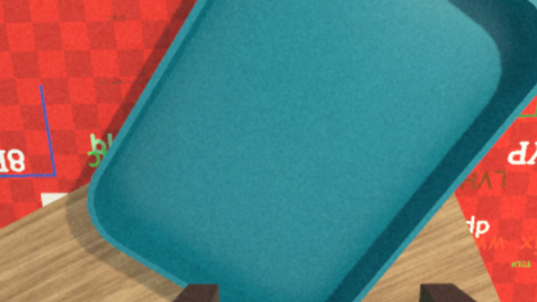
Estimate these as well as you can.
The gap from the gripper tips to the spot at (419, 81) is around 27.1 centimeters.
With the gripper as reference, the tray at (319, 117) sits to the right.
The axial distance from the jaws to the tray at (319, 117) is 25.2 centimeters.
